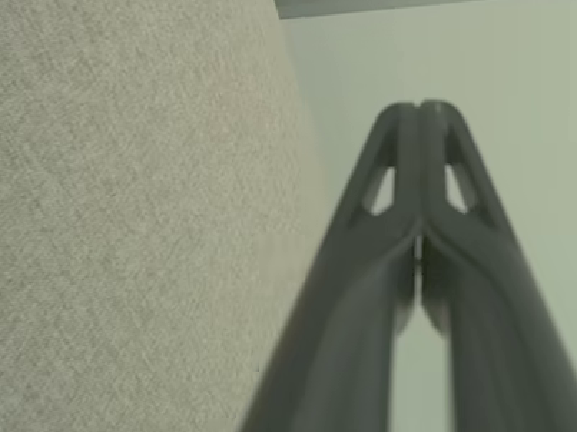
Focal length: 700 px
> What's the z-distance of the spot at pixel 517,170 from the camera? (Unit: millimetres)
About 850 millimetres.
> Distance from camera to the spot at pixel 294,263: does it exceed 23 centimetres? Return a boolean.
True
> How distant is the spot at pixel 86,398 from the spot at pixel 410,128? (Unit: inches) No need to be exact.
I get 7 inches.
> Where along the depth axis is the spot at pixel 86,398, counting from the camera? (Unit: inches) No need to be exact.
10 inches or so.
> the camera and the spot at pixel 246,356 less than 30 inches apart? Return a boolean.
True
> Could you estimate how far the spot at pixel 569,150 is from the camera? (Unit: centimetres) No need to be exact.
Roughly 81 centimetres.
